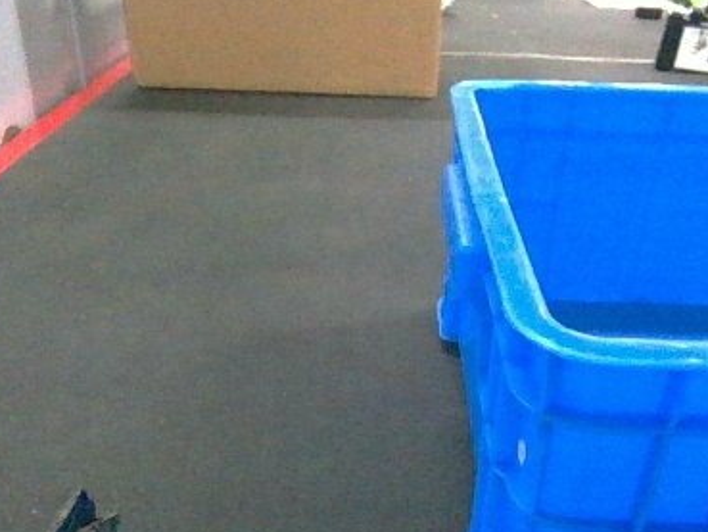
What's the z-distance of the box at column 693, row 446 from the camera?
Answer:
about 247 millimeters
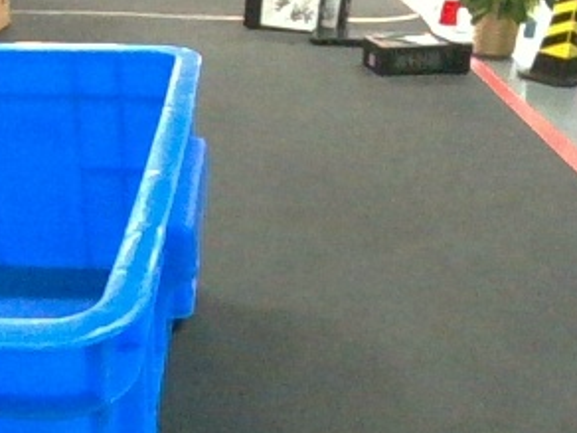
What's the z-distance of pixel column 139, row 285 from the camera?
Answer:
about 242 millimeters
